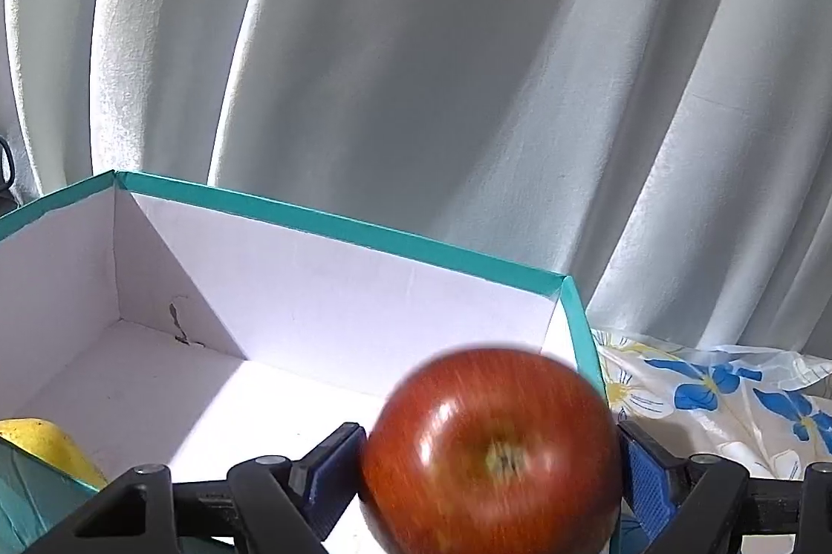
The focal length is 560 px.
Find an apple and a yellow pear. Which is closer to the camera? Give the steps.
Apple: pixel (492, 467), depth ≈ 10.6 cm
Yellow pear: pixel (39, 437), depth ≈ 15.8 cm
Compare the depths: 10.6 < 15.8
Closer: apple
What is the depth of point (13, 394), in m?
0.218
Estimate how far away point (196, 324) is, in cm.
32.2
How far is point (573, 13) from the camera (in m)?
0.376
